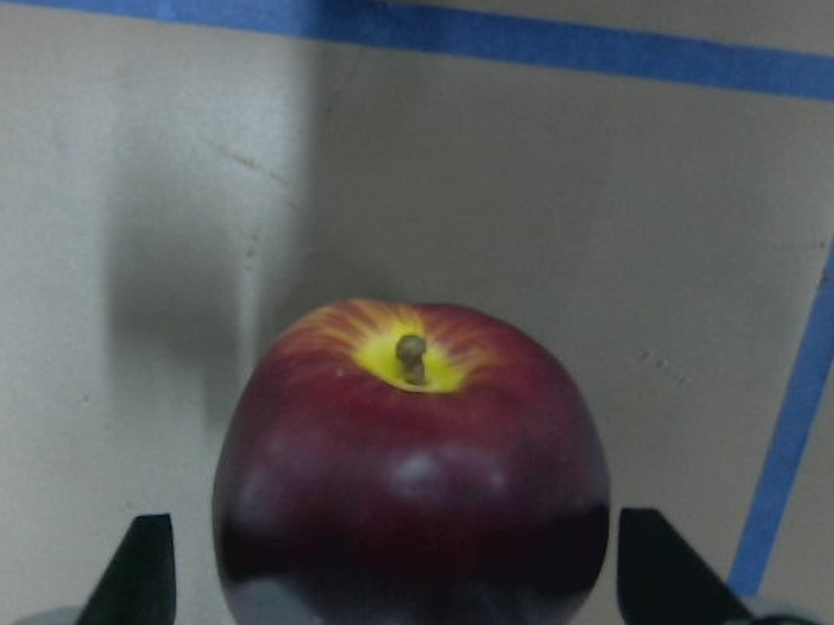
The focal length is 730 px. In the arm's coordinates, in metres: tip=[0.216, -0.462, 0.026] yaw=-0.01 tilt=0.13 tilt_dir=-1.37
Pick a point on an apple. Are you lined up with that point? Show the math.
Apple: at (409, 484)
Going straight down, the gripper lands at: (391, 527)
Error right in the image ~ 0.001 m
Error up in the image ~ 0.025 m
Image right, in the arm's axes = (cos(yaw), sin(yaw)) = (cos(-0.01), sin(-0.01)) = (1.000, -0.010)
Image up, in the arm's axes = (-sin(yaw), cos(yaw)) = (0.010, 1.000)
Move = error right * image right + error up * image up = 0.001 * (1.000, -0.010) + 0.025 * (0.010, 1.000) = (0.001, 0.025) m
New position = tip + move = (0.216, -0.462) + (0.001, 0.025) = (0.217, -0.437) m
Distance to move = sqrt(0.001**2 + 0.025**2) = 0.025 m
Lined up (within 0.02 m)? 0.025 >= 0.02, so no
